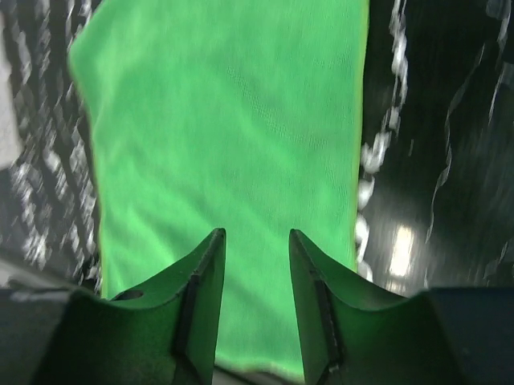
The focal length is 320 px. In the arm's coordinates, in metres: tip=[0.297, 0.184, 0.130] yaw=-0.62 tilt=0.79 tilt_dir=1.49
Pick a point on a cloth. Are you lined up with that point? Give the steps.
Cloth: at (223, 103)
Spot straight below the gripper: (324, 193)
Error right in the image ≈ -0.088 m
Error up in the image ≈ 0.071 m
Image right, in the arm's axes = (cos(yaw), sin(yaw)) = (cos(-0.62), sin(-0.62)) = (0.814, -0.581)
Image up, in the arm's axes = (-sin(yaw), cos(yaw)) = (0.581, 0.814)
Move = error right * image right + error up * image up = -0.088 * (0.814, -0.581) + 0.071 * (0.581, 0.814) = (-0.030, 0.109) m
Target = tip + move = (0.297, 0.184) + (-0.030, 0.109) = (0.267, 0.293) m
Distance to move = sqrt((-0.030)^2 + 0.109^2) = 0.113 m
Lined up (within 0.02 m)? 0.113 >= 0.02, so no
